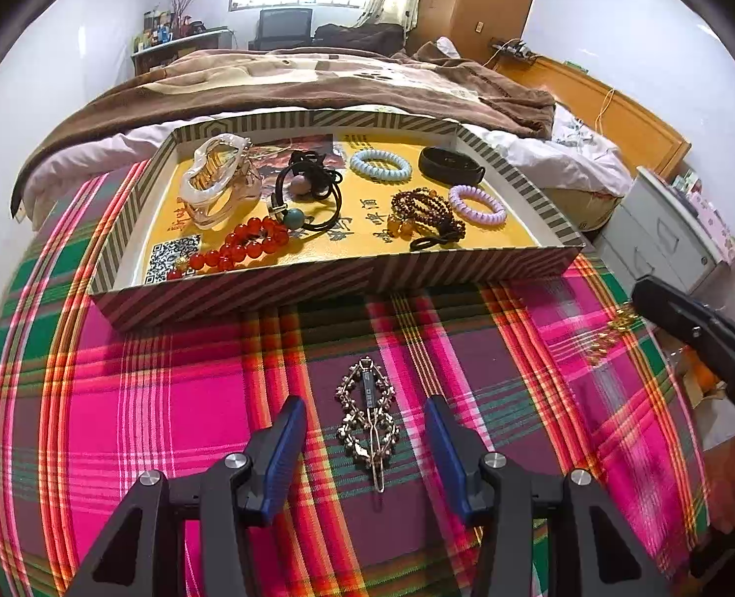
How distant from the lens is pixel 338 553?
3.39 inches

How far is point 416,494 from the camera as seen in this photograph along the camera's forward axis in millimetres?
106

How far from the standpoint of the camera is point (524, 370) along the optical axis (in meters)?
0.153

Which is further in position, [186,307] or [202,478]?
[186,307]

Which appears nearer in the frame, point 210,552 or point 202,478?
point 210,552

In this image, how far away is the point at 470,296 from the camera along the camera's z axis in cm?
18.1

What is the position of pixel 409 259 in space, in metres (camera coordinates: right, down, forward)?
(0.021, -0.019, 0.146)

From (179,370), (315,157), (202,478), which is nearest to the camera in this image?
(202,478)

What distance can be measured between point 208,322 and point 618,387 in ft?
0.885

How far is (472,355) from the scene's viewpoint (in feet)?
0.506

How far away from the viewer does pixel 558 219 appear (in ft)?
0.696

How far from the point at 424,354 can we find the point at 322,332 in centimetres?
5.3

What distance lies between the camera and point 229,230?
18.2 centimetres

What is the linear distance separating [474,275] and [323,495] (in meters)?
0.147

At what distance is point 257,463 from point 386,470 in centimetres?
6.0

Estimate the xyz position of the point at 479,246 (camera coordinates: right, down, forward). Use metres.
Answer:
(0.082, -0.039, 0.211)

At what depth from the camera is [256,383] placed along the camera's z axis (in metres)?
0.128

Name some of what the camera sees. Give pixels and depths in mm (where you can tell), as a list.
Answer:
- gold chain [612, 334]
- jewelled silver hair clip [368, 416]: 126 mm
- striped shallow box [321, 284]: 146 mm
- black wristband [449, 166]
